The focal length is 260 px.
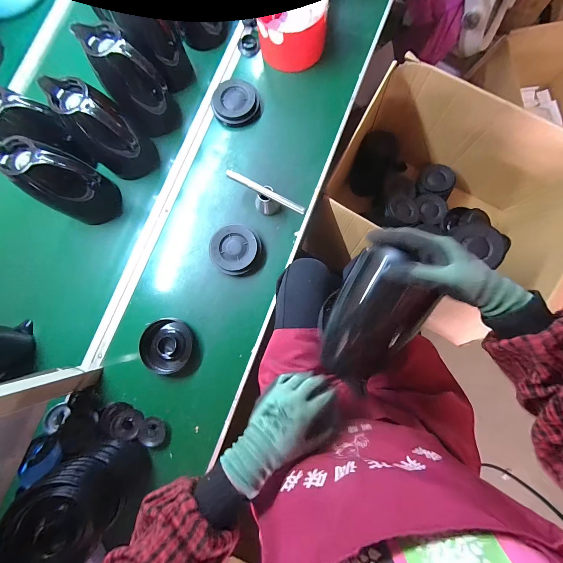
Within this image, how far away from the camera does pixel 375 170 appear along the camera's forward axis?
918 mm

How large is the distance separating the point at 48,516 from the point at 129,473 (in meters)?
0.138

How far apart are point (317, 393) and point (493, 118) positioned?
915mm

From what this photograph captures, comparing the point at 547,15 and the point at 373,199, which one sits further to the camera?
the point at 547,15

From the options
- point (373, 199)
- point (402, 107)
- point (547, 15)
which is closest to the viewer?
point (402, 107)

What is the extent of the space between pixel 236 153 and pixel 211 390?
0.583 metres

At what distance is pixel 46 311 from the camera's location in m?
0.681

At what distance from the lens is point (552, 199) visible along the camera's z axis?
0.761 metres

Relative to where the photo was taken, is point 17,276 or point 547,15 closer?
point 17,276

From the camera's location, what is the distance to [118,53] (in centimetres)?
50.8

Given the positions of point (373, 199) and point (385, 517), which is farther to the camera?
point (373, 199)

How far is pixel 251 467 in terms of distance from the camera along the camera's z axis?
12.68 inches

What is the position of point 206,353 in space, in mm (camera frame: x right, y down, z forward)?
(-171, 166, 603)

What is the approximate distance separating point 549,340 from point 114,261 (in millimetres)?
830

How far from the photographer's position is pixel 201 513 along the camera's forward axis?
0.294 metres

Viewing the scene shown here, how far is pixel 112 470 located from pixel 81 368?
22.1 cm

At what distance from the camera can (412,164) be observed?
3.322ft

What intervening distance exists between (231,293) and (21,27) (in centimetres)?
110.9

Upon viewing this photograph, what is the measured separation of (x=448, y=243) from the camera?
0.303 meters

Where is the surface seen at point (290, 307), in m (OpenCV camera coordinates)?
(0.020, 0.053, 0.535)

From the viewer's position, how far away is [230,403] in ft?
1.933

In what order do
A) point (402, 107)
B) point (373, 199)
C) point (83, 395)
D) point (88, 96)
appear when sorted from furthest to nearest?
1. point (373, 199)
2. point (402, 107)
3. point (83, 395)
4. point (88, 96)

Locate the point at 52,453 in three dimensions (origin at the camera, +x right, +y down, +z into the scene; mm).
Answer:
(-491, 369, 572)
